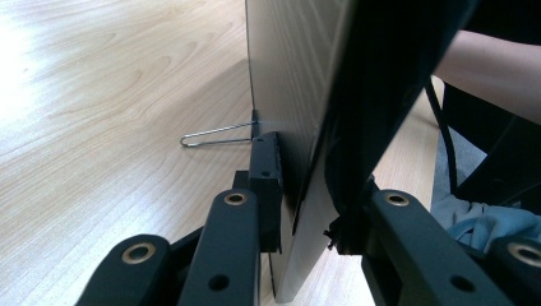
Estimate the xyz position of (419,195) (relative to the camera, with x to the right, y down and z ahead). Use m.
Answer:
(0.175, 0.050, 0.325)

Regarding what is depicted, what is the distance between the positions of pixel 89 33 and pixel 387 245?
1.187ft

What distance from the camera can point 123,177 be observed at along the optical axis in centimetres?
22.1

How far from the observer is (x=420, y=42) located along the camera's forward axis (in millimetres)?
40

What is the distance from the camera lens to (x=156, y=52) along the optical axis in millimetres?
318

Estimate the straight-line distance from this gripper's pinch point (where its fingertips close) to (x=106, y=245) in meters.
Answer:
0.159

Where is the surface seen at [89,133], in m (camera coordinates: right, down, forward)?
(-0.154, -0.017, 0.234)

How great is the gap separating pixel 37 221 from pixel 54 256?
0.094 ft

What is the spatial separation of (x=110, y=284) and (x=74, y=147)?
21.6 centimetres

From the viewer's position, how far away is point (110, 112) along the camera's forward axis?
0.828 feet

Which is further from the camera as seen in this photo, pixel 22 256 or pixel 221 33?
pixel 221 33

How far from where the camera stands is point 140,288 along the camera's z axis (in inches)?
2.03

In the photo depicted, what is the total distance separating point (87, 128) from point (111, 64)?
0.088 metres

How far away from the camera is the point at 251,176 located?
8.4 centimetres

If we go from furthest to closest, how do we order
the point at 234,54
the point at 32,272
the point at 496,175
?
the point at 496,175, the point at 234,54, the point at 32,272

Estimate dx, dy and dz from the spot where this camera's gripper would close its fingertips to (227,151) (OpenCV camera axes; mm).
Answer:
(-52, -4, 159)

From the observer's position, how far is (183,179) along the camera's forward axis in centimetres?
23.8

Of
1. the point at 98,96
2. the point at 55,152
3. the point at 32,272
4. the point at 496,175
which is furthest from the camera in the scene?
the point at 496,175

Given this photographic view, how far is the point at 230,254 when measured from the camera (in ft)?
0.189

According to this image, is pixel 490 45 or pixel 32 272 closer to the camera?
pixel 32 272

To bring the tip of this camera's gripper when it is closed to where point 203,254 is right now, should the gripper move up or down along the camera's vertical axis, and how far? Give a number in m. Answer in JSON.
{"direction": "down", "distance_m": 0.019}

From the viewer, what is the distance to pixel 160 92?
28.5 cm

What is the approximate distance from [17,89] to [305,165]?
28.6 cm

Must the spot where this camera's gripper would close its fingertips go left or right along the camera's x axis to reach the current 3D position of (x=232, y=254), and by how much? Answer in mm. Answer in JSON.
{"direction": "left", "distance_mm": 18}

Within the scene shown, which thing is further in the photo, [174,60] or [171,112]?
[174,60]

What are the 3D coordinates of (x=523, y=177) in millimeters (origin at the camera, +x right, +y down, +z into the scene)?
(387, 38, 420)

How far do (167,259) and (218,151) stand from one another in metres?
0.210
